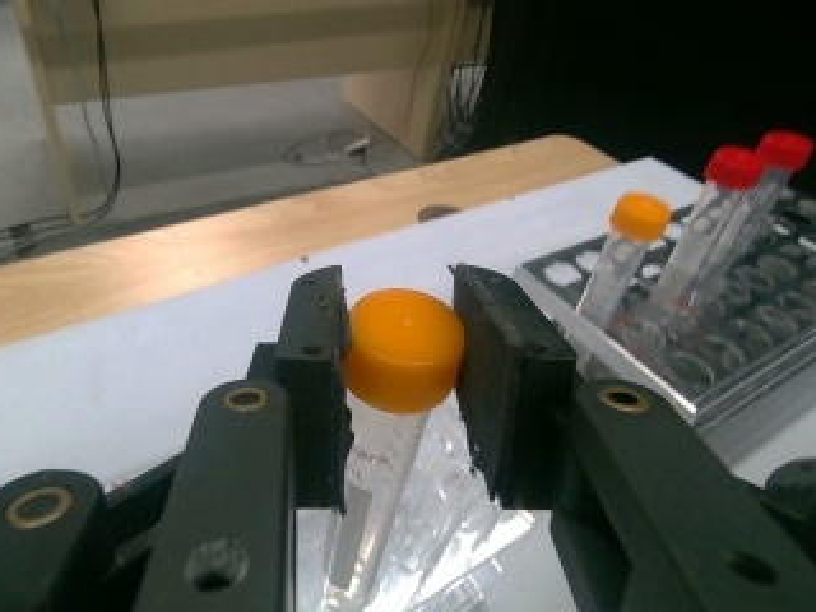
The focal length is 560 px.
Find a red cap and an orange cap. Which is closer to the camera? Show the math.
Red cap: pixel (738, 164), depth ≈ 24.4 cm
Orange cap: pixel (641, 212), depth ≈ 22.0 cm
Comparison: 22.0 < 24.4
Answer: orange cap
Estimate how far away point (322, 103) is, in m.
2.33
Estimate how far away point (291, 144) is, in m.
2.02
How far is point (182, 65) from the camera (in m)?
1.38
